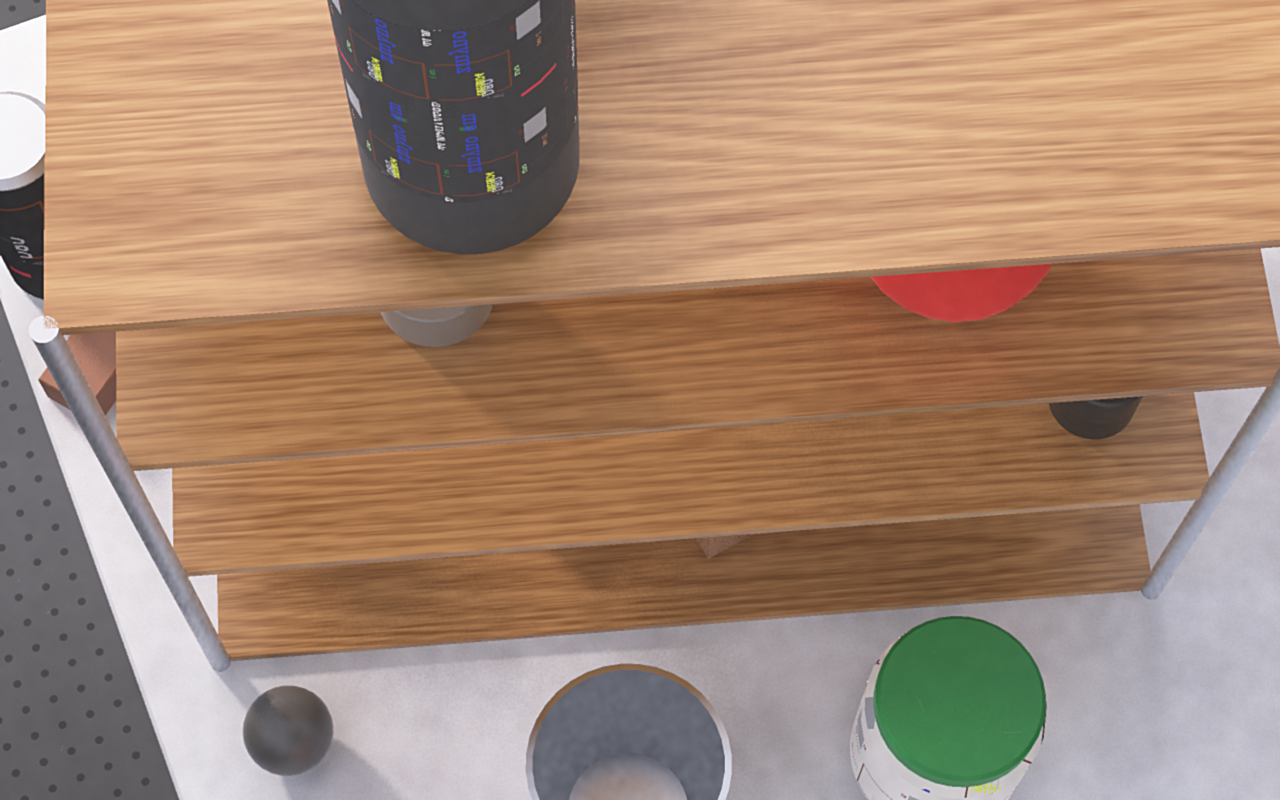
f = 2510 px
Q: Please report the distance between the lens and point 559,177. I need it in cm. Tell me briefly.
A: Depth: 84.3 centimeters.
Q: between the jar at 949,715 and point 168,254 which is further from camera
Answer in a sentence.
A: The jar at 949,715 is farther.
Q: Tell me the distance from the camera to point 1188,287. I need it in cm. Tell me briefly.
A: 100.4 centimeters.
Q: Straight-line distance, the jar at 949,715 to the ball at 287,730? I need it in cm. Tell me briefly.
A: Approximately 30.7 centimeters.
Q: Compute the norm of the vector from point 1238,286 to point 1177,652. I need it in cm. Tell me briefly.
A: Just about 28.3 centimeters.
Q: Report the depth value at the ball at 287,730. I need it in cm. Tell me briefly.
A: Maybe 116.8 centimeters.
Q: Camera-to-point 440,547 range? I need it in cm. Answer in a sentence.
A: I'd say 110.0 centimeters.
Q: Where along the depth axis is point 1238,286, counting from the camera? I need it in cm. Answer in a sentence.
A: The depth is 100.4 centimeters.
